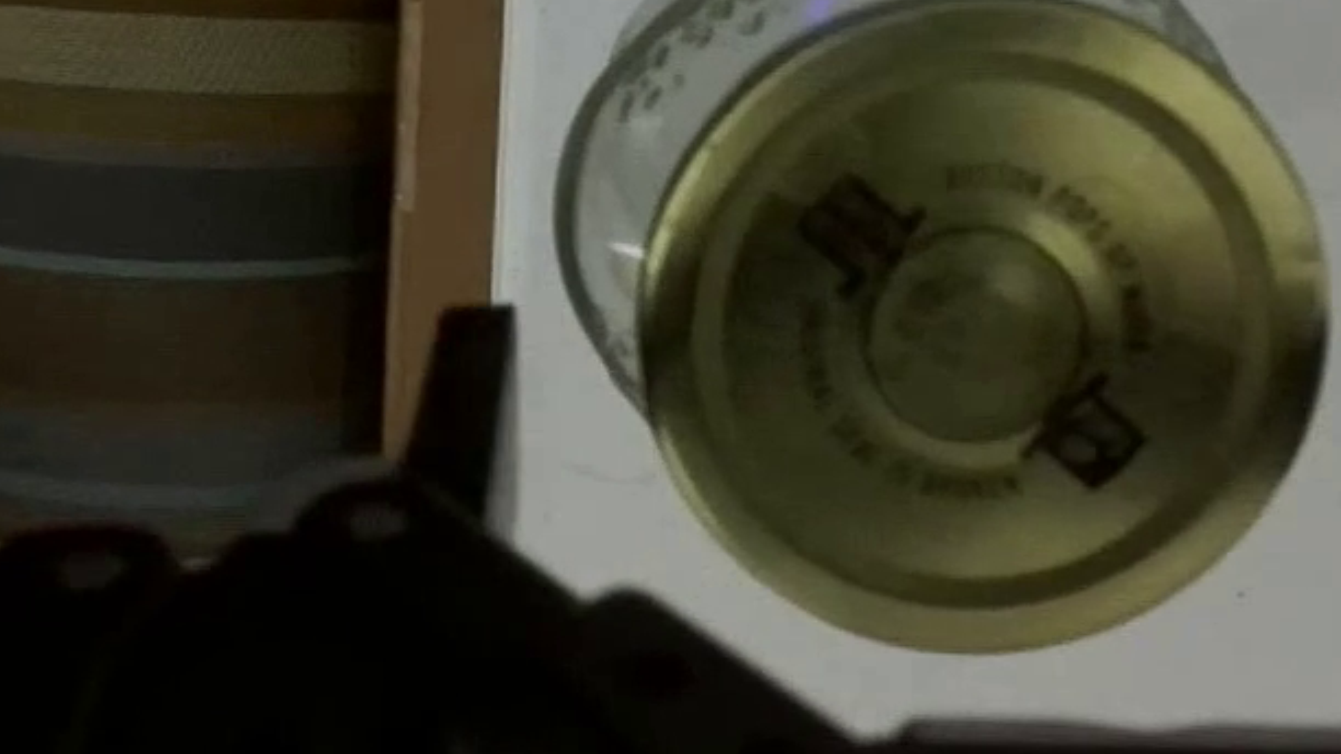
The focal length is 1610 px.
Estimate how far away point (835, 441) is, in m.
0.159
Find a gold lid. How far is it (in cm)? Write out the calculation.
Location: (982, 323)
Opposite edges: (640, 322), (1322, 322)
Size in the image = 1322 - 640 = 682 px
True size: about 6.6 cm
Depth = focal length * true size / size in the image = 1610 * 6.6 / 682 = 15.6 cm
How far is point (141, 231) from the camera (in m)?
0.378
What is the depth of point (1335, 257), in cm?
32.5
